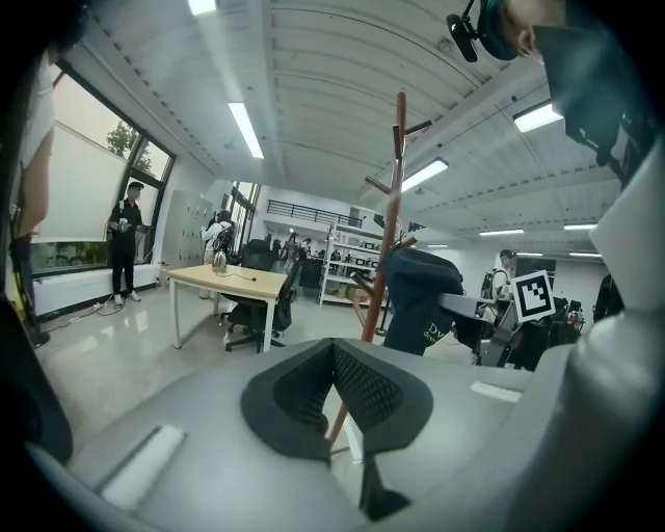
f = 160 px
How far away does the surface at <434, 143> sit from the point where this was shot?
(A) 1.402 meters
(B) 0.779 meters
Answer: (A) 1.402 meters
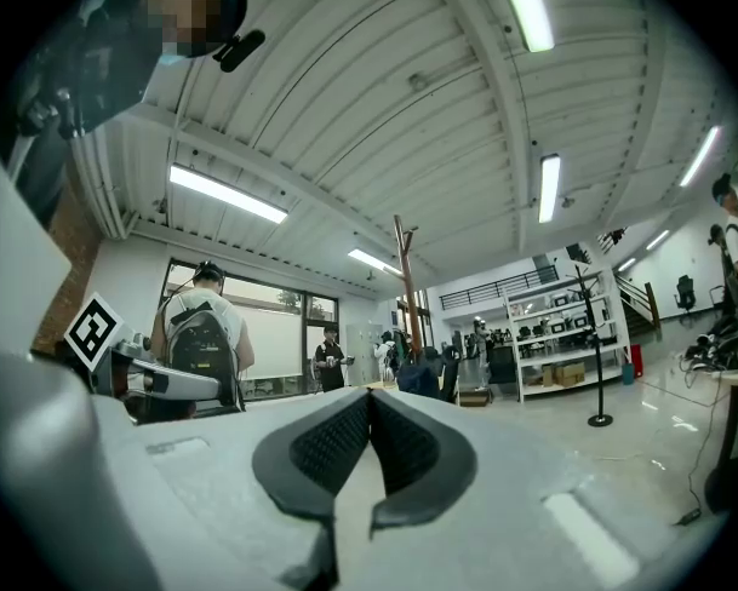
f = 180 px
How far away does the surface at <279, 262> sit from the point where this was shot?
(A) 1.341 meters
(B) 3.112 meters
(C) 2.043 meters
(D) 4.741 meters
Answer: (B) 3.112 meters
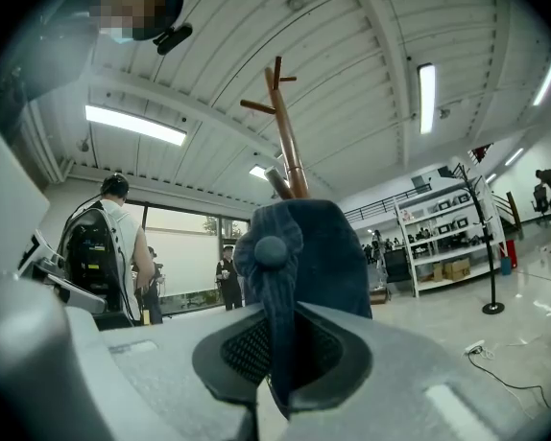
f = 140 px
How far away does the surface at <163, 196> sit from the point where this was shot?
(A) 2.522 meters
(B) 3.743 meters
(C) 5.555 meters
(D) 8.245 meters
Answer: (A) 2.522 meters
